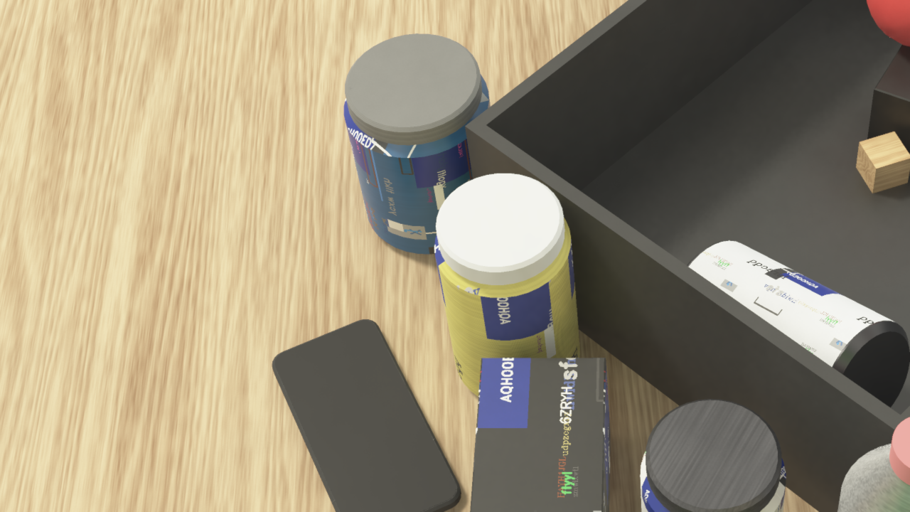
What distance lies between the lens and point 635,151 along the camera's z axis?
1.051 meters

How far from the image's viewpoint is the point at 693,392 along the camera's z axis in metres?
0.909

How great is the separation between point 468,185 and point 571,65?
11.7 cm

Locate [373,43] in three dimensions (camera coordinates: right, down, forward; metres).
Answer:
(-0.057, -0.148, 1.144)

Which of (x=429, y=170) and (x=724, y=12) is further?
(x=724, y=12)

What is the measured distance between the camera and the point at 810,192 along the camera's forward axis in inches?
39.98

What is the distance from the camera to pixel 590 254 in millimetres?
900

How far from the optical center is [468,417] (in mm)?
943

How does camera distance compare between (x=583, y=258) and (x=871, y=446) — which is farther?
(x=583, y=258)

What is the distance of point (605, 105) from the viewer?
1.000 metres

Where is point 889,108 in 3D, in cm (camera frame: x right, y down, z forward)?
(26.5, -9.0, 100.1)

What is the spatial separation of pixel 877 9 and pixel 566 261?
0.272 metres

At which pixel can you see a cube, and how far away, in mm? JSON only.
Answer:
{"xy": [883, 162], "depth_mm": 994}

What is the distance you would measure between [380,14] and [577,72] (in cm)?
24.6

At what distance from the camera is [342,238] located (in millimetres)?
1037

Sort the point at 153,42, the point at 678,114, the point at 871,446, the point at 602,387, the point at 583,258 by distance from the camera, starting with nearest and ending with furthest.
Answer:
the point at 871,446
the point at 602,387
the point at 583,258
the point at 678,114
the point at 153,42

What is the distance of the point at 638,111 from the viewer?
1.033 metres

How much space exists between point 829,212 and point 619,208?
128 millimetres

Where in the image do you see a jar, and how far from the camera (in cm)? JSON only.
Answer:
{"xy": [505, 273], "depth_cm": 84.5}
